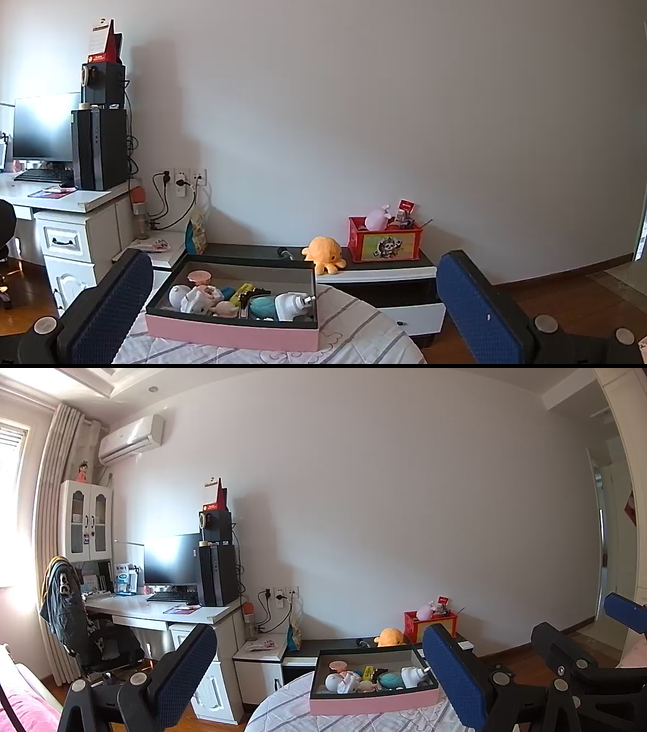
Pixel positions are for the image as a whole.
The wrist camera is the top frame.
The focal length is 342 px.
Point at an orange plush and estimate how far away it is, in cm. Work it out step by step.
Pixel: (324, 253)
Opposite edges: (312, 239), (338, 273)
Size in the image = √((338 - 312)² + (273 - 239)²) = 43 px
True size ≈ 19.1 cm
Distance from the camera = focal length · true size / size in the image = 342 · 19.1 / 43 = 151.9 cm
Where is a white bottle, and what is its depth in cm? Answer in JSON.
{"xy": [294, 306], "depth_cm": 52.2}
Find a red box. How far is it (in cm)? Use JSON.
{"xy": [385, 245], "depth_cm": 152.6}
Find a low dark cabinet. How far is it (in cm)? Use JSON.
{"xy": [377, 272], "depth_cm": 142.0}
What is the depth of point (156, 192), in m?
1.690
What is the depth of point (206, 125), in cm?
168.1
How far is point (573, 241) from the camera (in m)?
1.766
